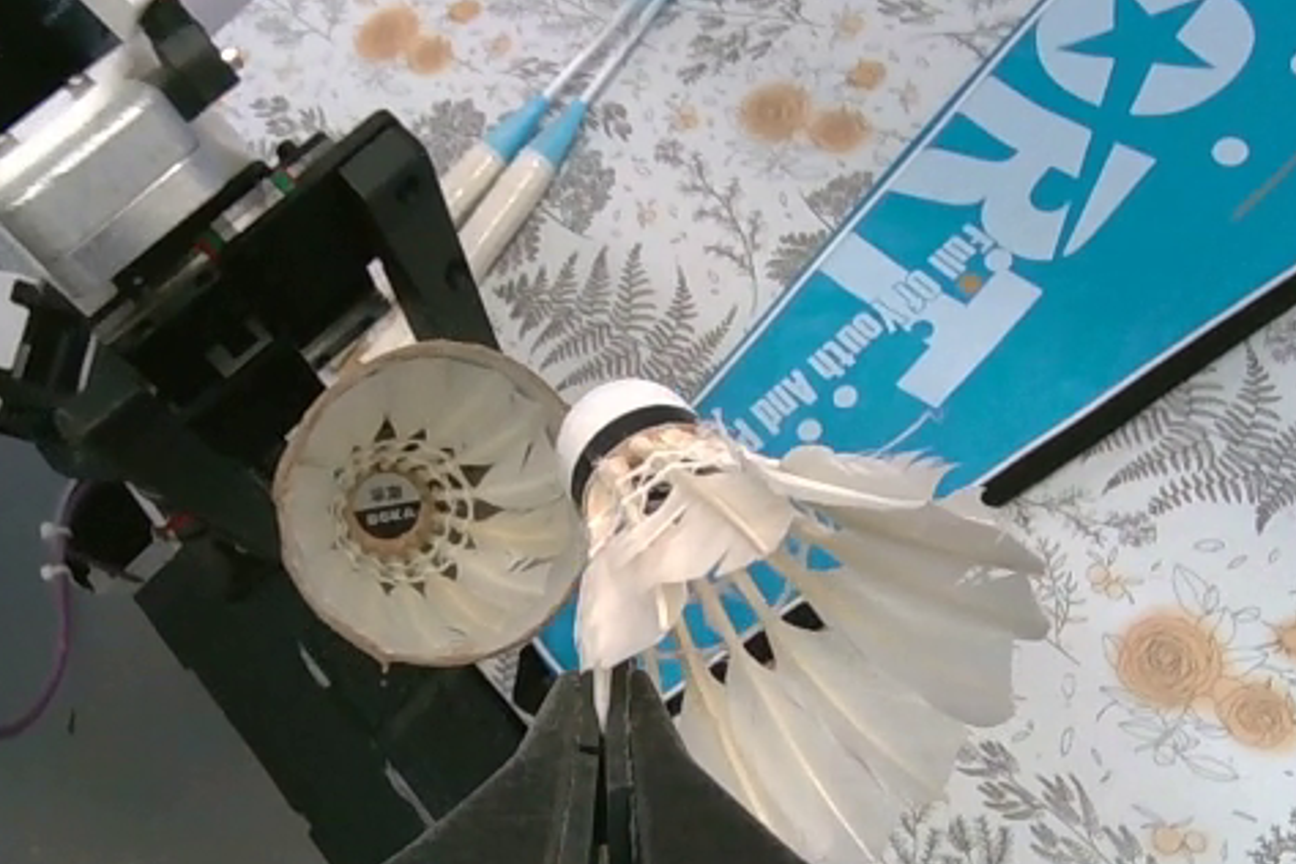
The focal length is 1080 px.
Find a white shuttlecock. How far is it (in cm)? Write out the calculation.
Location: (425, 509)
Endpoints: (406, 348), (447, 662)
Size in pixels = √((447 - 406)² + (662 - 348)²) = 317 px
Real size ≈ 6.4 cm
Depth = focal length · real size / size in pixels = 1080 · 6.4 / 317 = 21.8 cm
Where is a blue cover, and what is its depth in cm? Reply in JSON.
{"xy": [1250, 75], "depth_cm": 52.9}
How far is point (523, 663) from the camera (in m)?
0.543
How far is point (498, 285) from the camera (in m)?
0.630
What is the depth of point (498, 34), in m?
0.690
